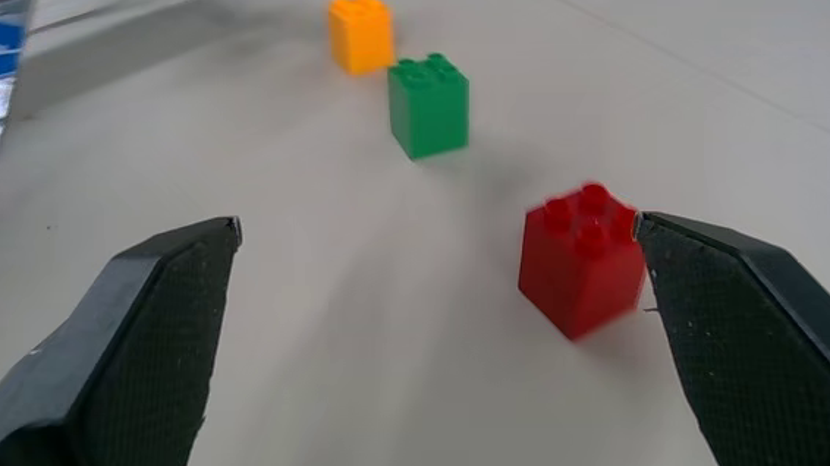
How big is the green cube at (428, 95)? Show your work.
Physical size ≈ 4.6 cm
Endpoints: (428, 57), (428, 154)
Apparent size = 154 − 57 = 97 px
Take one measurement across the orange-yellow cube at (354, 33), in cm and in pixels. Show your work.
Physical size ≈ 3.9 cm
Endpoints: (330, 37), (391, 29)
Apparent size = √((391 − 330)² + (37 − 29)²) = 62 px
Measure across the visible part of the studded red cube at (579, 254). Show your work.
Physical size ≈ 4.6 cm
Endpoints: (552, 199), (612, 319)
Apparent size = √((612 − 552)² + (319 − 199)²) = 134 px
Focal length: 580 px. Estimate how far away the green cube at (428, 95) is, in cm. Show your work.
Depth = focal length × physical size / apparent size = 580 × 4.6 / 97 = 27.5 cm
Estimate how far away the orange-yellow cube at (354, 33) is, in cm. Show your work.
Depth = focal length × physical size / apparent size = 580 × 3.9 / 62 = 36.5 cm
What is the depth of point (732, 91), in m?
0.327
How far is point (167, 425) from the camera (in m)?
0.071
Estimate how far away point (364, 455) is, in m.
0.165
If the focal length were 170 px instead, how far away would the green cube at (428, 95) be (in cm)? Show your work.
Depth = focal length × physical size / apparent size = 170 × 4.6 / 97 = 8.1 cm
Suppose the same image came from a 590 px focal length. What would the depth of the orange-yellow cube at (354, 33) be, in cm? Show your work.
Depth = focal length × physical size / apparent size = 590 × 3.9 / 62 = 37.1 cm
